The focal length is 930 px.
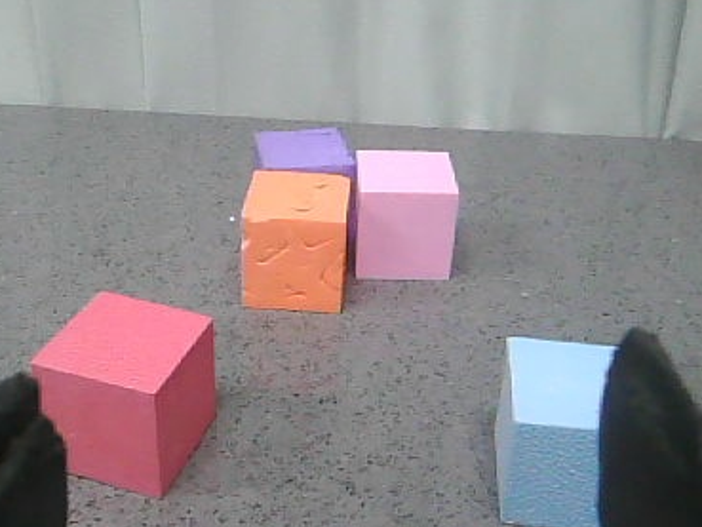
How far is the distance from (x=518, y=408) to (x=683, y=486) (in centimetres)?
31.1

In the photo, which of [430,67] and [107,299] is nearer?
[107,299]

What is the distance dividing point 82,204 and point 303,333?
22.0 cm

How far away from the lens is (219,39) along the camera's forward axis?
2.526 ft

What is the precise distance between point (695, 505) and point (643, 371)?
0.017 m

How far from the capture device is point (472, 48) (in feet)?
2.500

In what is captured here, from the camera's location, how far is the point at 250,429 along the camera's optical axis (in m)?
0.466

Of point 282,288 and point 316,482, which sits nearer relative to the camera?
point 316,482

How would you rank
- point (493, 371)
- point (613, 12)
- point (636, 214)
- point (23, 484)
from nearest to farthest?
point (23, 484) < point (493, 371) < point (636, 214) < point (613, 12)

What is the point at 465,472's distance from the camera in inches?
17.49

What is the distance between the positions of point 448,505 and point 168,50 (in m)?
0.494

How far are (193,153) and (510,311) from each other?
305mm

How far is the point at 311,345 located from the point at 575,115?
37.8 centimetres

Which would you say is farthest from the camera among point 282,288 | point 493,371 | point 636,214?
point 636,214

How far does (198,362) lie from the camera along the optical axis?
1.423 ft

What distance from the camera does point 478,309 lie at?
0.562 m

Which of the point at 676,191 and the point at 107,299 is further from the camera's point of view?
the point at 676,191

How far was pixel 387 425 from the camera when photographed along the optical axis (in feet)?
1.544

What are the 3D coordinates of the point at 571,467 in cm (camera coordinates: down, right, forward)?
(8.6, 9.3, 39.8)

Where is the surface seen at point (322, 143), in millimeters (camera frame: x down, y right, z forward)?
(-79, -19, 612)

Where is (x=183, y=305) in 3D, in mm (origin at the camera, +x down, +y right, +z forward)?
(25, -100, 556)

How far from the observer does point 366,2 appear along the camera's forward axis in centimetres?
74.9

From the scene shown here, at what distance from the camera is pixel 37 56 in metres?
0.789
